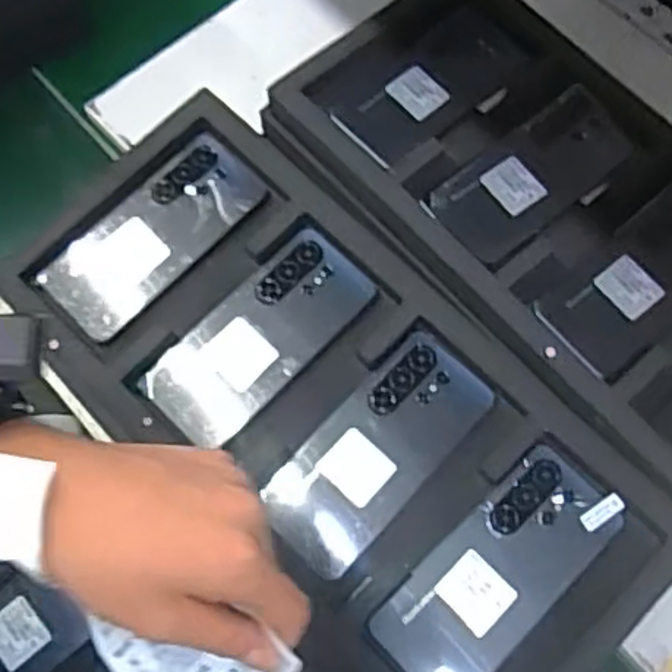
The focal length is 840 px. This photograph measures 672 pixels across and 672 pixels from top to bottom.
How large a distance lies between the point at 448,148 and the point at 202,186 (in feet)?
0.631

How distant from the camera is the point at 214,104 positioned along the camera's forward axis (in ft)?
2.143

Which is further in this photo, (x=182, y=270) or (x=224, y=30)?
(x=224, y=30)

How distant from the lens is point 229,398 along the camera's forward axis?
591 millimetres

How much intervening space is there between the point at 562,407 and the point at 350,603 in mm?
192

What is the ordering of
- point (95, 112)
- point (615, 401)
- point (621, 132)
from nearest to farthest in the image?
point (615, 401) → point (621, 132) → point (95, 112)

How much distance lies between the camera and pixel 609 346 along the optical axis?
23.31 inches

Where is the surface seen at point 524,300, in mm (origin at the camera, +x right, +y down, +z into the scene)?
(137, -26, 603)

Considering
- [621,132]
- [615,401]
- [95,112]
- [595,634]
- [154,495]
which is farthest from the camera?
[95,112]

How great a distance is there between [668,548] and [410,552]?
0.165 meters

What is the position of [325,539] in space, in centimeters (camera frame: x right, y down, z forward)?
(-0.6, 13.4, 55.6)

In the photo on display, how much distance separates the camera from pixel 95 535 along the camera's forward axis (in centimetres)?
35.6

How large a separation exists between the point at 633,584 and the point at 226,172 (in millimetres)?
406

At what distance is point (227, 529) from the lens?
14.29 inches

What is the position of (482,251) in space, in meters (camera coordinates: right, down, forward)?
(0.109, -0.063, 0.621)

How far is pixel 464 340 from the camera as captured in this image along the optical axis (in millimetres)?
587

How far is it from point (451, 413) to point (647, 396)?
0.453 feet

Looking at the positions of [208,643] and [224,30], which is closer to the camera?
[208,643]

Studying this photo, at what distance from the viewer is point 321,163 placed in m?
0.649

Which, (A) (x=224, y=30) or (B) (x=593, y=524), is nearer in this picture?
(B) (x=593, y=524)

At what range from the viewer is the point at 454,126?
0.661 m

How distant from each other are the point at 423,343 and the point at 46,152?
450 mm

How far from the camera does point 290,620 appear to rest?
385 millimetres
